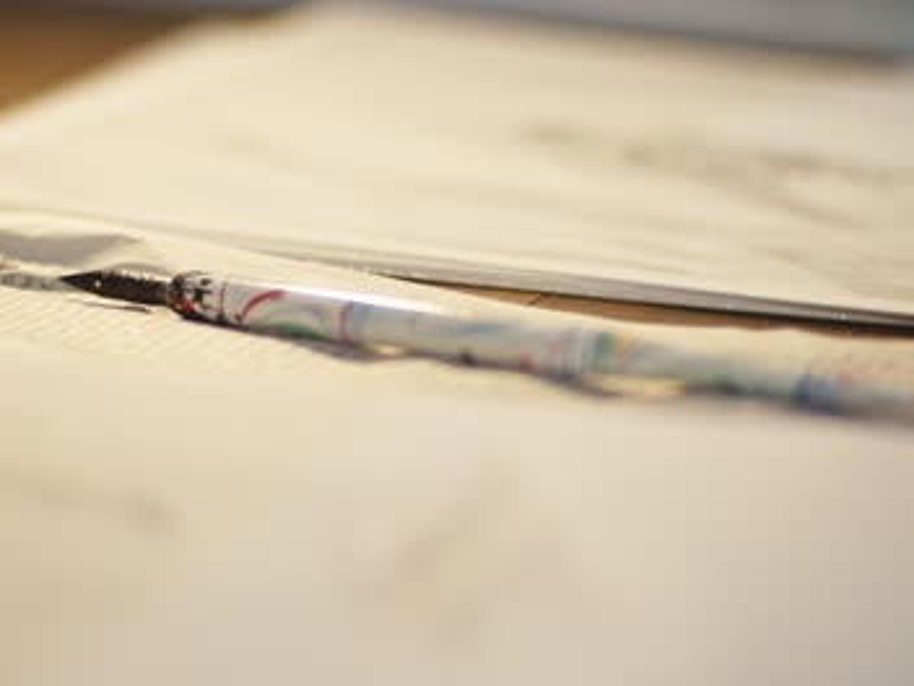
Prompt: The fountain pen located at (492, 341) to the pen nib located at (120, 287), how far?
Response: roughly 7.6 cm

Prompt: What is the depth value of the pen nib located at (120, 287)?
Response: roughly 34.0 cm

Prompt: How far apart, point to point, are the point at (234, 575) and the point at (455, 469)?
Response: roughly 3.7 cm

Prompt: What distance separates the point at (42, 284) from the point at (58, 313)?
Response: roughly 1.5 cm

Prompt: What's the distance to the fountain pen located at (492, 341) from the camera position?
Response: roughly 30.6 cm

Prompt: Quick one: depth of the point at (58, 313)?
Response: roughly 33.5 cm

